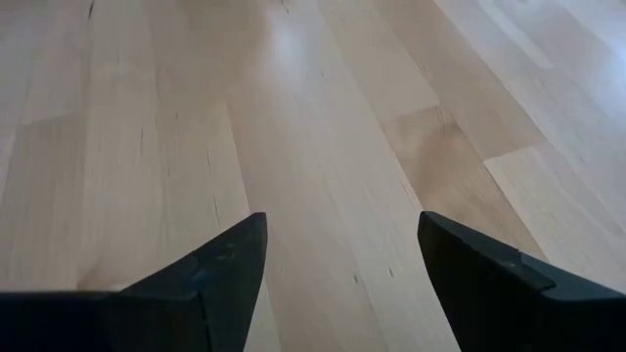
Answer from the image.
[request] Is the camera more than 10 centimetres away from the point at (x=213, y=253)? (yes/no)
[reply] no
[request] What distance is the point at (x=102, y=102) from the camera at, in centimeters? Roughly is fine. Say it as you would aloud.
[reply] twenty-three centimetres
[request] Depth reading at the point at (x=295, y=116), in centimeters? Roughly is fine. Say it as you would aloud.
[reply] twenty-two centimetres
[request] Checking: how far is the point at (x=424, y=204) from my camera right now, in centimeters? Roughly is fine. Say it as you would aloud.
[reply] eighteen centimetres
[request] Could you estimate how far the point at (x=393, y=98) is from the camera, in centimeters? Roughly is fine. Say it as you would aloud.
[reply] twenty-two centimetres
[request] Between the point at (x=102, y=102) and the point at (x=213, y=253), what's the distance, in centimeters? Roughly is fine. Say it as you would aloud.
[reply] twenty-one centimetres
